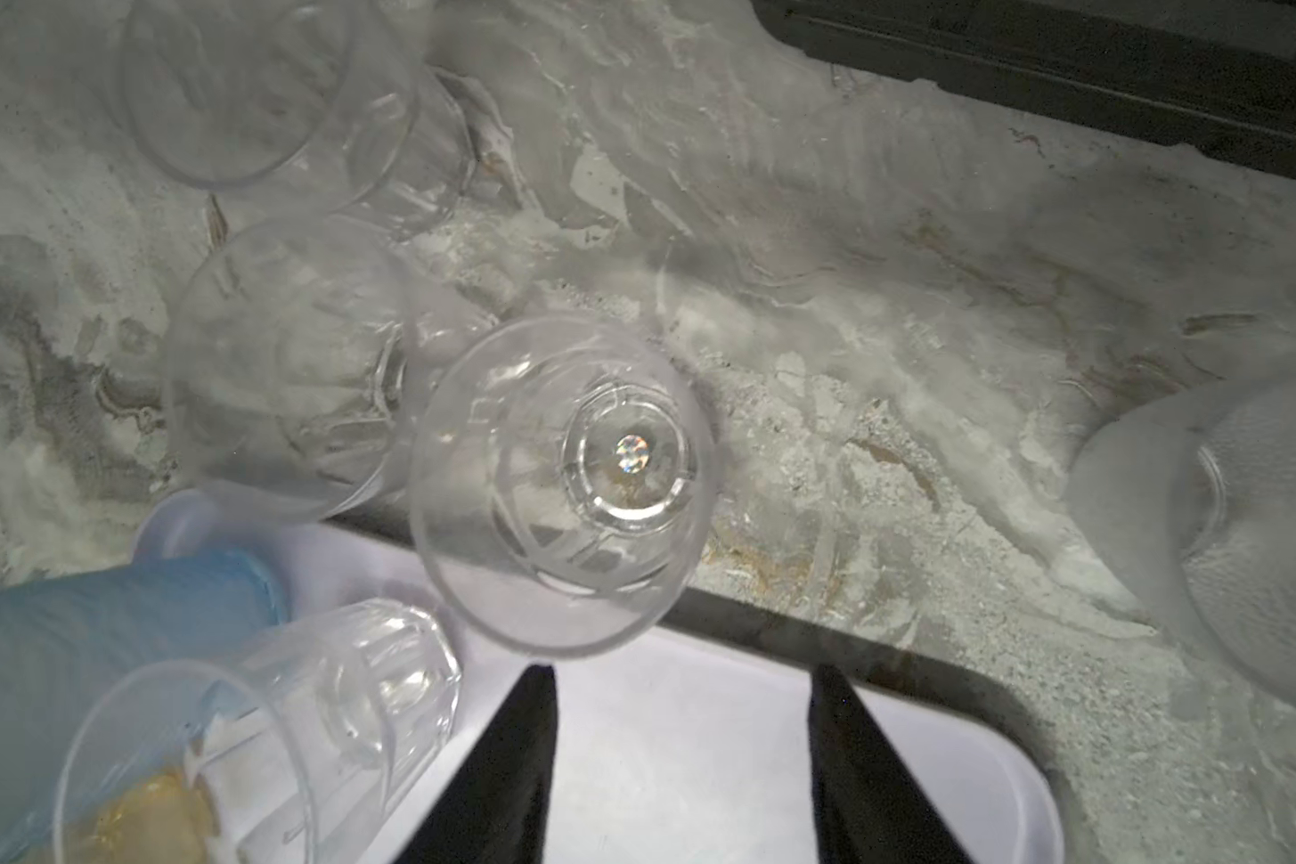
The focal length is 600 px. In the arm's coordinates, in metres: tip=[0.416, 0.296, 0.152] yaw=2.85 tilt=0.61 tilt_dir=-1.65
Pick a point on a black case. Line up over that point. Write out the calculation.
Black case: at (1288, 3)
Where the gripper would land: (738, 551)
Offset right in the image: about 0.150 m
Offset up in the image: about 0.148 m
Image right, in the arm's axes = (cos(yaw), sin(yaw)) = (cos(2.85), sin(2.85)) = (-0.958, 0.287)
Image up, in the arm's axes = (-sin(yaw), cos(yaw)) = (-0.287, -0.958)
Move = offset right * image right + offset up * image up = 0.150 * (-0.958, 0.287) + 0.148 * (-0.287, -0.958) = (-0.186, -0.099) m
Goal = tip + move = (0.416, 0.296) + (-0.186, -0.099) = (0.230, 0.197) m
Length of the move = sqrt((-0.186)^2 + (-0.099)^2) = 0.211 m
Lined up already (within 0.02 m)? 0.211 >= 0.02, so no
